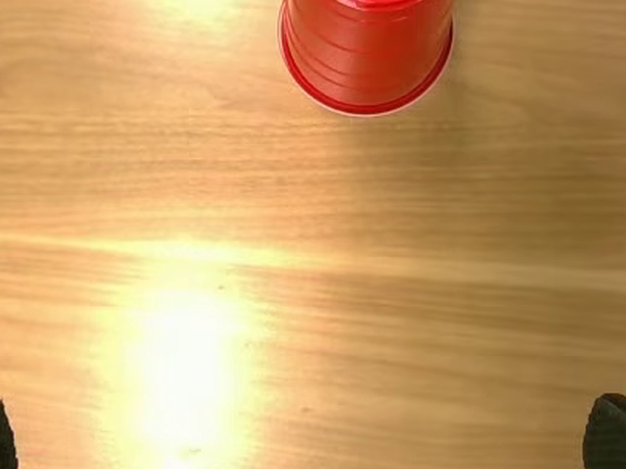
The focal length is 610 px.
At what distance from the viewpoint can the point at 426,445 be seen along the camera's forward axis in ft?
1.10

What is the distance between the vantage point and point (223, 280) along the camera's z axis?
34.0 centimetres

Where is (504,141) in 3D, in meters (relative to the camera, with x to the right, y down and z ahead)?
(0.105, -0.051, 0.336)

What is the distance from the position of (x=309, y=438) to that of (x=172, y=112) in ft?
0.65

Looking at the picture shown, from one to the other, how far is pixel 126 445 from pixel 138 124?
0.18 m

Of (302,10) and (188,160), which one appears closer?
(302,10)

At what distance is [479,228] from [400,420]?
0.376 ft

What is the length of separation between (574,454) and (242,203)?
0.23 meters

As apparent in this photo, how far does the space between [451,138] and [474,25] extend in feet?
0.21

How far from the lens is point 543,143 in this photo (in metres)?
0.34

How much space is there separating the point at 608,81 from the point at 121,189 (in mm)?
277

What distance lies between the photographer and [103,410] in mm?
341

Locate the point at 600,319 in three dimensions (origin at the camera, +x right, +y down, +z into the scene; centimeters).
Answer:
(15.6, 4.6, 33.4)

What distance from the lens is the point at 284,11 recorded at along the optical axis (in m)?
0.34

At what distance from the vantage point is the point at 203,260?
340 millimetres

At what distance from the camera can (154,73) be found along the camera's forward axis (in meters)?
0.34

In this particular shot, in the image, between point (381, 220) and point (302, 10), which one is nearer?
point (302, 10)

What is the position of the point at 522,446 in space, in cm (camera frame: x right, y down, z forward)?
(11.5, 11.6, 33.5)

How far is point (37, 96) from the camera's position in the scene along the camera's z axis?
343 millimetres

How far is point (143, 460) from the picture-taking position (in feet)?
1.12
